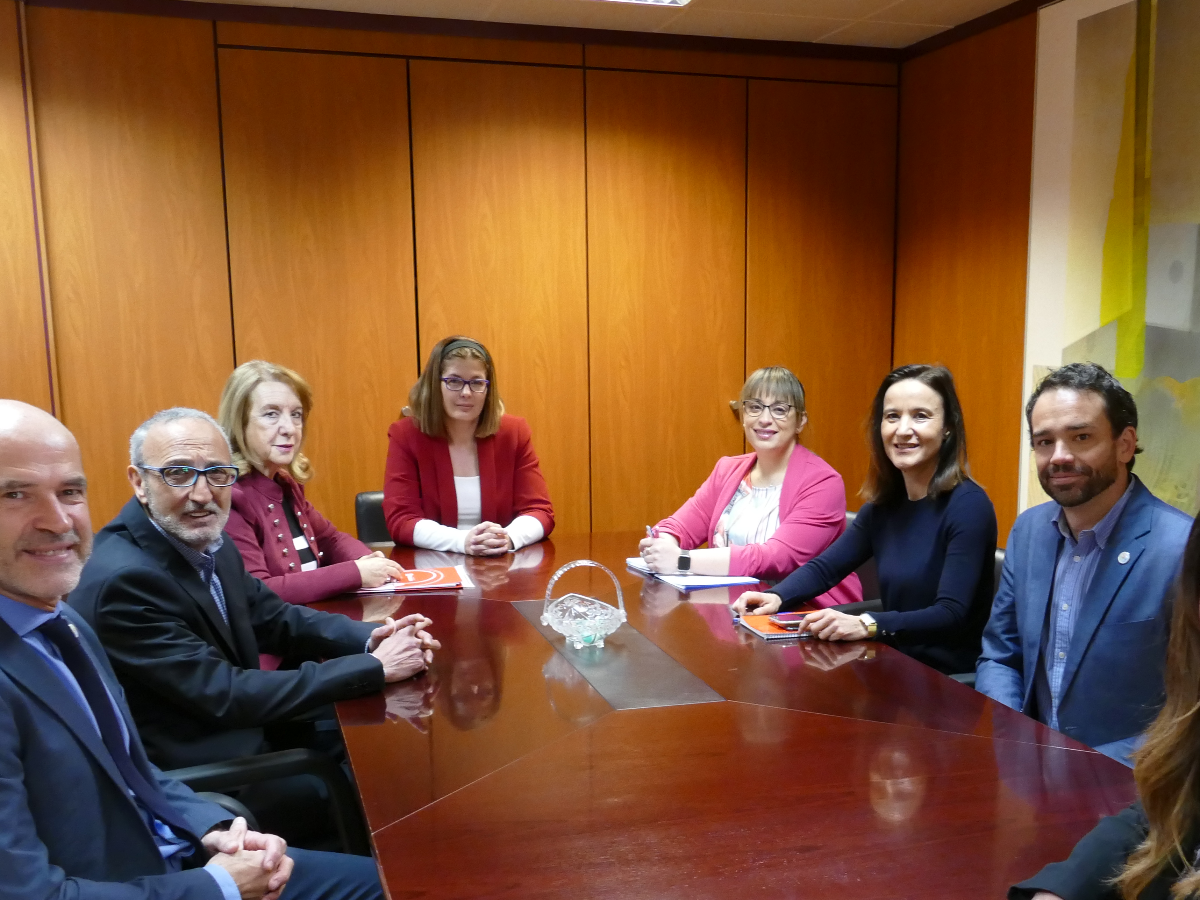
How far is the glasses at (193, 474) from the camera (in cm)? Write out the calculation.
Edge pixels: (138, 468), (239, 467)
Physical size: about 17.1 cm
Apparent size = sqrt((239 - 138)^2 + (468 - 467)^2) = 101 px
Focal length: about 1330 px
Depth = focal length * physical size / apparent size = 1330 * 17.1 / 101 = 225.2 cm
